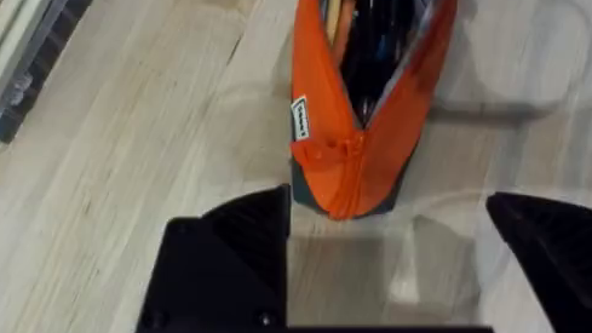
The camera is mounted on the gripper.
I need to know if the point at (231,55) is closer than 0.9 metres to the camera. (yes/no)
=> yes
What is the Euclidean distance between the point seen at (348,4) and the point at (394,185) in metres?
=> about 0.145 metres
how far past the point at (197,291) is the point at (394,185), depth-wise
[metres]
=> about 0.197 metres
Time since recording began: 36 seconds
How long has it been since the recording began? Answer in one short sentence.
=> It has been 36 seconds since the recording began.
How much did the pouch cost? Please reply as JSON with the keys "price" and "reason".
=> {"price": null, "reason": "The photo can't show what the pouch cost."}
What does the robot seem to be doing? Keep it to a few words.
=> Possibly reaching for the pouch
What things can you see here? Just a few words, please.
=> Orange pouch with pens, wooden surface, black gripper
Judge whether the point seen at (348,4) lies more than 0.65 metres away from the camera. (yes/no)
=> no
